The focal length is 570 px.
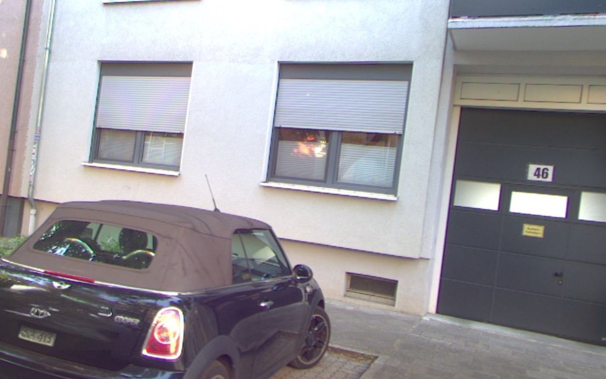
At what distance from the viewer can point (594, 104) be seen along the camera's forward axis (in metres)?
8.25

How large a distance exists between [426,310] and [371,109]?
9.73 feet

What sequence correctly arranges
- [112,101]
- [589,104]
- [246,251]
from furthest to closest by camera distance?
[112,101]
[589,104]
[246,251]

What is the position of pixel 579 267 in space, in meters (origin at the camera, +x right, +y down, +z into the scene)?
(3.75, 1.05, 8.32)

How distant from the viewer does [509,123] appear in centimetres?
874

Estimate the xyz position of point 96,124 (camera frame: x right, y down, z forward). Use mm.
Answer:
(-3952, -1189, 10432)

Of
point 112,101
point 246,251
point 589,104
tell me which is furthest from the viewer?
point 112,101

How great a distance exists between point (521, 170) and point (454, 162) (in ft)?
2.98

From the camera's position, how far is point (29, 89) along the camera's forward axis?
10952mm

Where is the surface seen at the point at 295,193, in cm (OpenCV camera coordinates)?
(-14, 6, 894)

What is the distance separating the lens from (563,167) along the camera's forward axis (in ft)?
27.7

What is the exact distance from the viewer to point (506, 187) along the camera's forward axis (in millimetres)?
8678

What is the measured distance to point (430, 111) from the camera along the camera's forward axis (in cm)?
839

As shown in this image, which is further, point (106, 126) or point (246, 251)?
point (106, 126)

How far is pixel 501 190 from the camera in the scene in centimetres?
871

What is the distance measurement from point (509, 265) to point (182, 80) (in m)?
6.03

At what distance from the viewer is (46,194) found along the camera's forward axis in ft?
34.9

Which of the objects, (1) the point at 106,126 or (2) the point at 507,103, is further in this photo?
(1) the point at 106,126

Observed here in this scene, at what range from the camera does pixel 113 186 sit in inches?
398

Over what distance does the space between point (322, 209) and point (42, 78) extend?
6.36 m

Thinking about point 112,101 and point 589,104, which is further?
point 112,101

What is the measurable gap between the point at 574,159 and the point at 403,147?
2287 millimetres

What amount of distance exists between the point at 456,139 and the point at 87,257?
6688 mm
